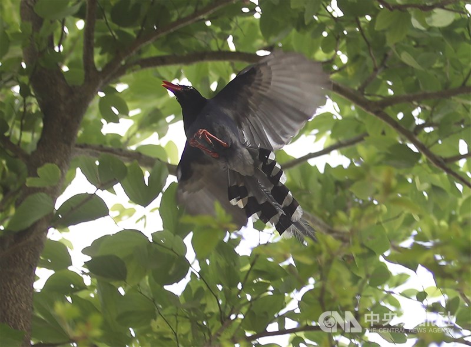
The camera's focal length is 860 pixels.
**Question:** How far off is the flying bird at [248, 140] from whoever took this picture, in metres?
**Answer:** 1.58 meters

